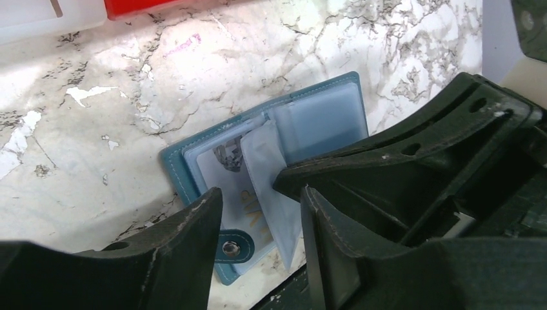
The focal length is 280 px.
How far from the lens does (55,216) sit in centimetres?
13.0

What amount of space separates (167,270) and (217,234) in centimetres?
6.6

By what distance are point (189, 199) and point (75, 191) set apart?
2.20 inches

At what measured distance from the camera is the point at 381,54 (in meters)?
0.29

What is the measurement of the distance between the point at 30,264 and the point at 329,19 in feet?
0.83

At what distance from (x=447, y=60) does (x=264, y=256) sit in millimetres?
393

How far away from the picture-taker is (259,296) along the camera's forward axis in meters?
0.22

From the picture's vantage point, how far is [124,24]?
0.14m

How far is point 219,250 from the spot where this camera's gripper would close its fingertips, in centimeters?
4.2

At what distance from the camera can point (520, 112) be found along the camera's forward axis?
0.11 metres

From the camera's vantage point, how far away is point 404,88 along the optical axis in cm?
33.1

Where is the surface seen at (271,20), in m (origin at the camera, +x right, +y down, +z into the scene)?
(-0.003, -0.098, 0.198)

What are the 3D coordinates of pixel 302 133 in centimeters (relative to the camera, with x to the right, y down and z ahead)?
(1.8, -1.8, 19.8)

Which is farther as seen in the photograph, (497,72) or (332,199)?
(497,72)

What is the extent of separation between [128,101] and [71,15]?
5.0 cm

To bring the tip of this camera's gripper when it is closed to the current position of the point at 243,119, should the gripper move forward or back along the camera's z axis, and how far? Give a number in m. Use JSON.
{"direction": "forward", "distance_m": 0.030}

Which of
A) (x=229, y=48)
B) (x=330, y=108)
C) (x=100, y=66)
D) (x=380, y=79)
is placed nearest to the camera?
(x=100, y=66)

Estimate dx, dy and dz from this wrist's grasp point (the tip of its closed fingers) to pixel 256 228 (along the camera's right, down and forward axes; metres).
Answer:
(-0.006, 0.029, 0.041)

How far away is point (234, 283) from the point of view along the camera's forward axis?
20.1 cm

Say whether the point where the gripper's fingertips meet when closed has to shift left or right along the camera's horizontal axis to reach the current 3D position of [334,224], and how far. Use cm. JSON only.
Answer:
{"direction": "right", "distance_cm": 2.7}

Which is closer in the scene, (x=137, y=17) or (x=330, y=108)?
(x=137, y=17)

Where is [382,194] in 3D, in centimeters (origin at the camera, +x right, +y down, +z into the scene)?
(5.7, 2.0, 15.0)

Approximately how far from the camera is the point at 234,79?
18.4cm

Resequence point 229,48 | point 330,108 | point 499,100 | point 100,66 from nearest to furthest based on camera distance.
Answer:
point 499,100, point 100,66, point 229,48, point 330,108

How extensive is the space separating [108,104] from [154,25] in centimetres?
5.0

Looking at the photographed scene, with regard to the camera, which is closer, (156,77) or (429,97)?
(156,77)

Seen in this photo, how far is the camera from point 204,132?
6.68 inches
